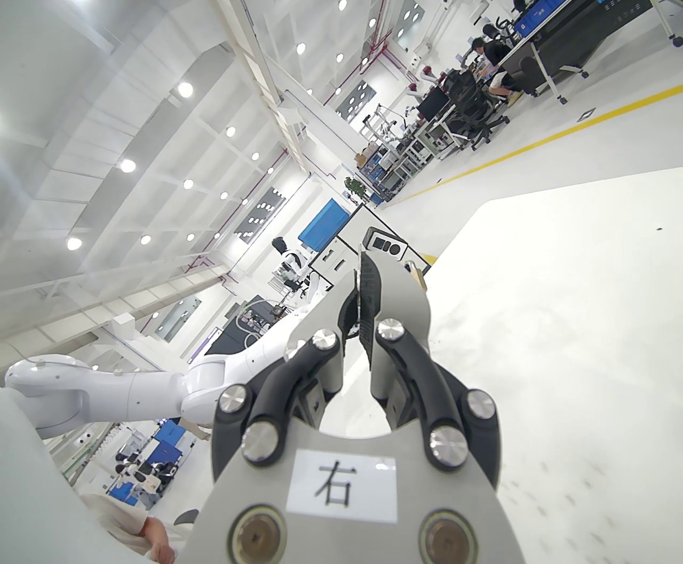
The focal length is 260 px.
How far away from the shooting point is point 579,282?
292 millimetres

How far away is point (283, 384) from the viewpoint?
80 mm

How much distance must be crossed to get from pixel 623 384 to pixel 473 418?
0.772ft

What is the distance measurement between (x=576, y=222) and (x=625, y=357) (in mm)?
224

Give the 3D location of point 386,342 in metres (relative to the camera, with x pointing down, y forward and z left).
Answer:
(0.026, 0.094, -0.015)

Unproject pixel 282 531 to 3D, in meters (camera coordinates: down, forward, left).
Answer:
(0.057, 0.052, 0.014)

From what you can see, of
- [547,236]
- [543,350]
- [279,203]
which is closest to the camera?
[543,350]

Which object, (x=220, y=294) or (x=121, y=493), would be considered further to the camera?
(x=220, y=294)

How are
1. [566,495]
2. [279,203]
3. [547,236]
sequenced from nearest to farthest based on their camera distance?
[566,495], [547,236], [279,203]

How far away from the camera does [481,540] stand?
0.162 ft

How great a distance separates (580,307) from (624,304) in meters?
0.041

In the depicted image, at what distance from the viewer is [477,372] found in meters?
0.337

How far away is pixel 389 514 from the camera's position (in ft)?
0.177

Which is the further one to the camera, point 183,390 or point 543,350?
point 183,390

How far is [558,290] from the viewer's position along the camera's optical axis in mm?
310

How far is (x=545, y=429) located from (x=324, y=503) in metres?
0.271

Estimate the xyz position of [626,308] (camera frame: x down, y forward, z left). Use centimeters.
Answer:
(3.8, 23.1, -27.2)

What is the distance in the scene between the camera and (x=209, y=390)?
51.0cm

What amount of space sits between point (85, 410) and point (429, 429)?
686mm

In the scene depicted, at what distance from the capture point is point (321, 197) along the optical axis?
7.160 metres

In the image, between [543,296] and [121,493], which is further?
[121,493]

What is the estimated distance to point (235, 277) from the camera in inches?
296.50

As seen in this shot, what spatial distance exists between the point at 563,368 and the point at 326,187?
734.1 centimetres
